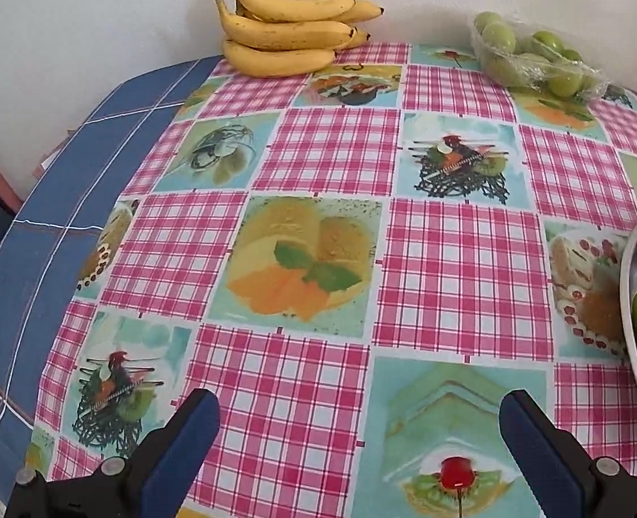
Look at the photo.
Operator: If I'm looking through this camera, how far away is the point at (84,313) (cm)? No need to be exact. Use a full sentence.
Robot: From the viewpoint of this photo, the point at (84,313) is 27cm away.
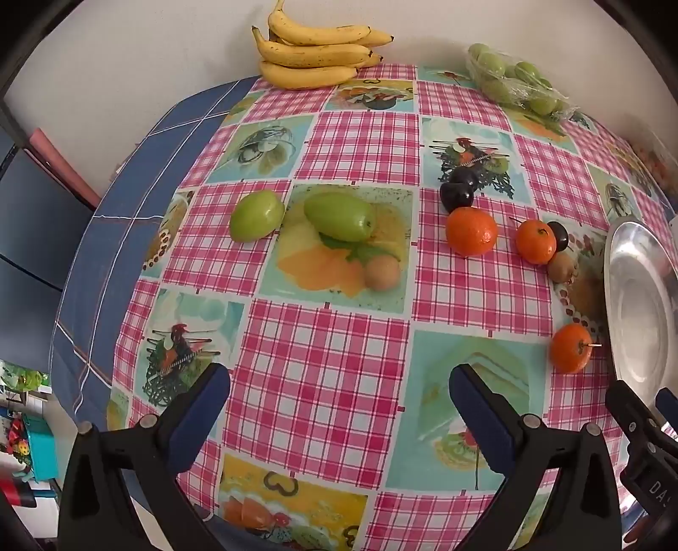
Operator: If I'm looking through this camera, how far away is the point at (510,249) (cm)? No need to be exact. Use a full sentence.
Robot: From the viewpoint of this photo, the point at (510,249) is 18cm away.
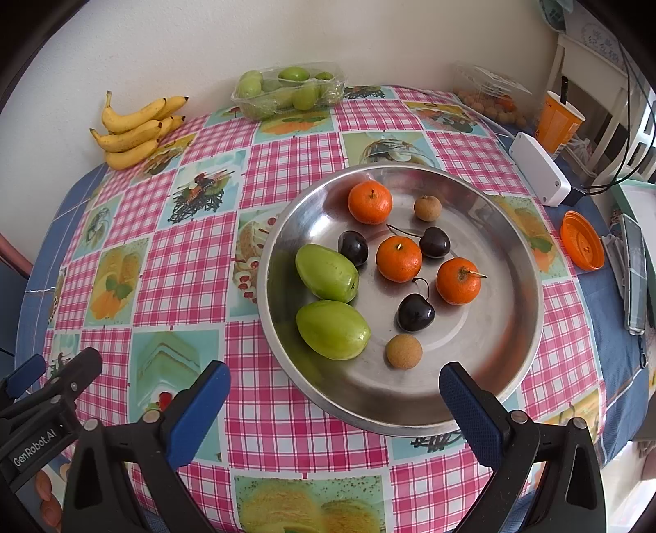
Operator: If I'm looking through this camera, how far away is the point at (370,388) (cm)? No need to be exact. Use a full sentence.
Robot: From the viewpoint of this photo, the point at (370,388) is 17cm away.
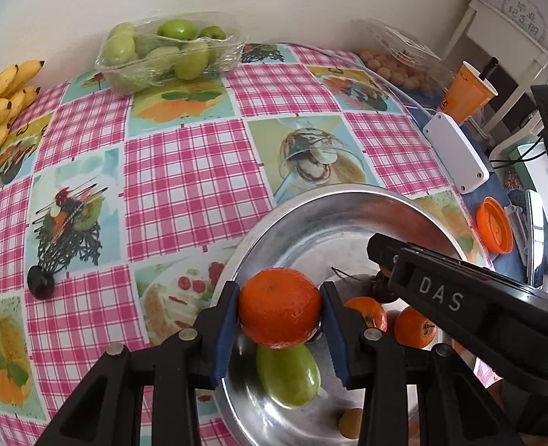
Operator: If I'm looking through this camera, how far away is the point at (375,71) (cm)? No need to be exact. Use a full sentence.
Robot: From the viewpoint of this photo, the point at (375,71) is 35cm away.
